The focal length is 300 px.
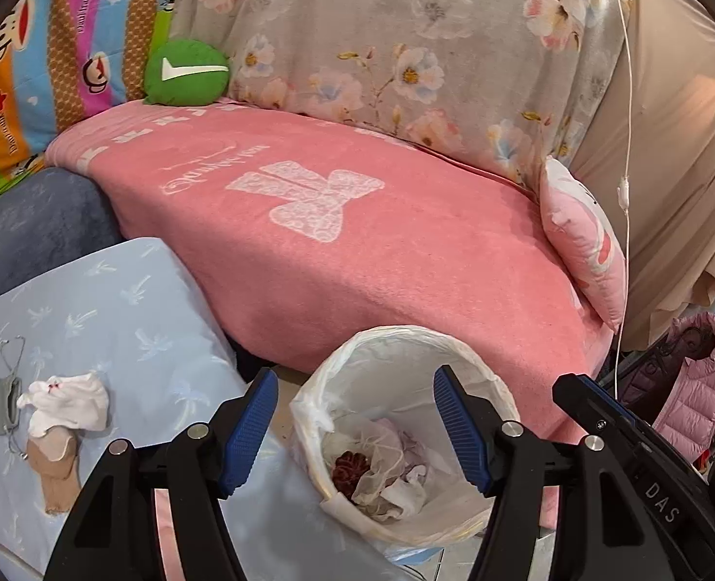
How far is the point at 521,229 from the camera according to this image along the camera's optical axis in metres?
0.605

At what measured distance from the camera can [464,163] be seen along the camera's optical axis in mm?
829

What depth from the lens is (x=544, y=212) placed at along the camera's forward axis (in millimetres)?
573

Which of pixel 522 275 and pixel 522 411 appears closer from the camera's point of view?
pixel 522 411

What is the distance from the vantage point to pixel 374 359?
14.44 inches

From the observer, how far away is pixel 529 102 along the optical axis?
0.624 m

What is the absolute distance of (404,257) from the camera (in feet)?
1.382

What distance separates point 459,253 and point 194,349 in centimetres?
40.6

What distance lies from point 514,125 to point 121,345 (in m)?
1.000

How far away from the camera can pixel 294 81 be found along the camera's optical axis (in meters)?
0.821

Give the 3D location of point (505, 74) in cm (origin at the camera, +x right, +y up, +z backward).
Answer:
(41.0, 60.2, -59.5)

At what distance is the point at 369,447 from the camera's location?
0.389 meters

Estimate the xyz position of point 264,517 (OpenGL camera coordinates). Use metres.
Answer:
(-0.075, -0.182, -0.180)

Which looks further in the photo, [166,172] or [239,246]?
[166,172]

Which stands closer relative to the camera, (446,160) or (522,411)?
(522,411)

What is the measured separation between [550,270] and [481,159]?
45.5 centimetres

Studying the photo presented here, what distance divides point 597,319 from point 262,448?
80.7cm

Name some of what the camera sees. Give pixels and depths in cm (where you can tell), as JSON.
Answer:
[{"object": "blue pillow", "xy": [121, 306], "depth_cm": 28.0}, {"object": "lined bin", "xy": [398, 414], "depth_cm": 44.8}, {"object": "socks", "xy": [65, 402]}]
